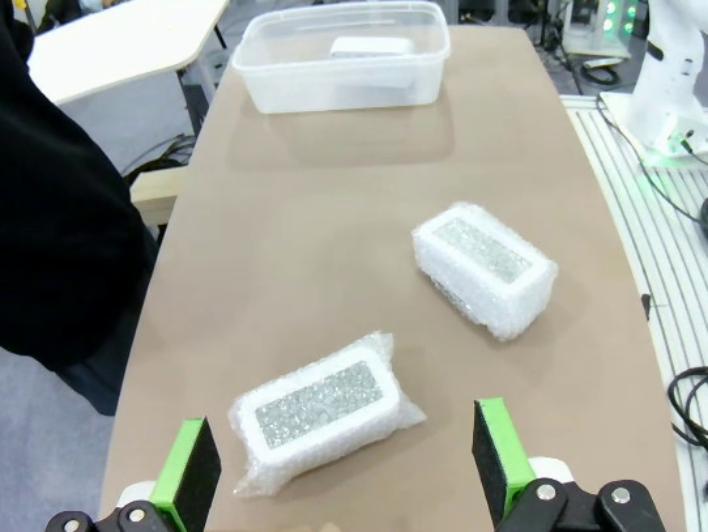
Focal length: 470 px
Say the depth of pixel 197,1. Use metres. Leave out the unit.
1.13
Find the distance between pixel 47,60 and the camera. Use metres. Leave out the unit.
1.11
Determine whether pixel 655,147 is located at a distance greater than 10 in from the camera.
yes
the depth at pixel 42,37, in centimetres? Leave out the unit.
127
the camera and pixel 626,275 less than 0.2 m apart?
no
